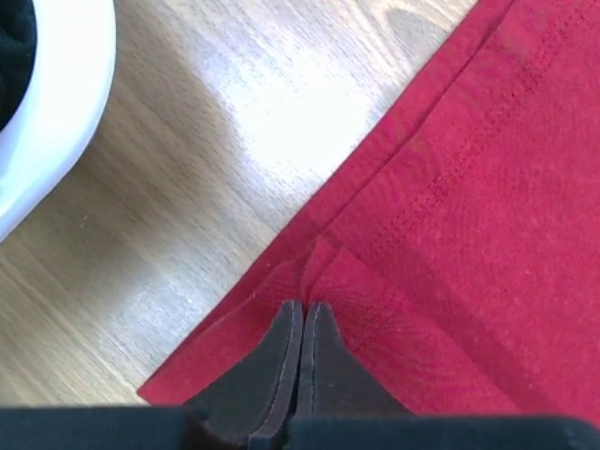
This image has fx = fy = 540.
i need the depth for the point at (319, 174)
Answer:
8.1 in.
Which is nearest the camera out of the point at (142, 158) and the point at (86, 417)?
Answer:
The point at (86, 417).
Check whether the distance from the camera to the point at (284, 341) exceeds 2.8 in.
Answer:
Yes.
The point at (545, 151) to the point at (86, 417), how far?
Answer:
8.0 in.
